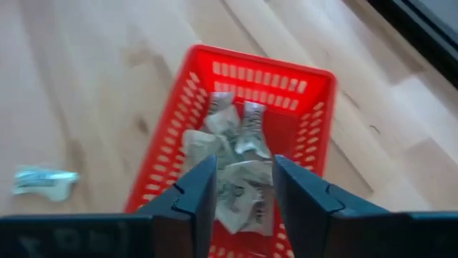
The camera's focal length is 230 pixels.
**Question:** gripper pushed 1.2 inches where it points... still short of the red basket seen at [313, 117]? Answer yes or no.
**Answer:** yes

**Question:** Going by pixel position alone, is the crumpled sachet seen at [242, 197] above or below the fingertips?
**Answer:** below

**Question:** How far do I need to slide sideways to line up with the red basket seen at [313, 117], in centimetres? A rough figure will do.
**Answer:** right by 6 centimetres

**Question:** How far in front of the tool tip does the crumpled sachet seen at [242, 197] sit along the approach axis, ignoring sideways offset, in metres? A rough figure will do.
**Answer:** 0.05 metres

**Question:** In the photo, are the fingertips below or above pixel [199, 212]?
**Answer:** above

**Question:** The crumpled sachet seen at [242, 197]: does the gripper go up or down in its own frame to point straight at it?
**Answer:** down

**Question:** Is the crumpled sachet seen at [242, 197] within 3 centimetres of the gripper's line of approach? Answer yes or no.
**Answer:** no

